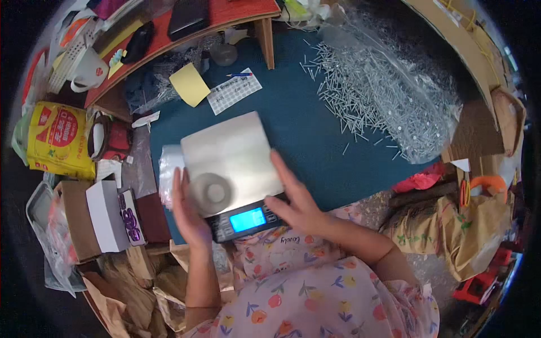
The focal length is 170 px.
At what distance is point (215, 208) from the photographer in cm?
29.6

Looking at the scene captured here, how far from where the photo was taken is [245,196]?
30.0 cm

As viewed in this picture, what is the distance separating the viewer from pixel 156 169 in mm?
378

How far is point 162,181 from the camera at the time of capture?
0.370m

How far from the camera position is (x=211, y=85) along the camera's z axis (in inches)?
15.11

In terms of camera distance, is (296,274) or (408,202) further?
(408,202)

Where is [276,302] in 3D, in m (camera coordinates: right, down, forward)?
(0.008, 0.186, 0.186)

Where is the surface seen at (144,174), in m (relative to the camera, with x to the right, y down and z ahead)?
(-0.342, 0.016, 0.378)

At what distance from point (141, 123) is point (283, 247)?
0.497 metres

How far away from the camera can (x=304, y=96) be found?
1.215 ft

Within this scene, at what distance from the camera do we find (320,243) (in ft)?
1.094

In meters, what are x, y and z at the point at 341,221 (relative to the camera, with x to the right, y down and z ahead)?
(0.125, 0.095, 0.278)

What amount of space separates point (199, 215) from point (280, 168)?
0.169 meters

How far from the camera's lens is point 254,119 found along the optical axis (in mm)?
308

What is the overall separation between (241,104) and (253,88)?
0.048 meters

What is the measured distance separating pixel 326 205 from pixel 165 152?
403mm

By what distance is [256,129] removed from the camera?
30.3 cm

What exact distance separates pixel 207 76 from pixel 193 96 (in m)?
0.078

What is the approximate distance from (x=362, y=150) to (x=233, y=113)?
1.006 feet
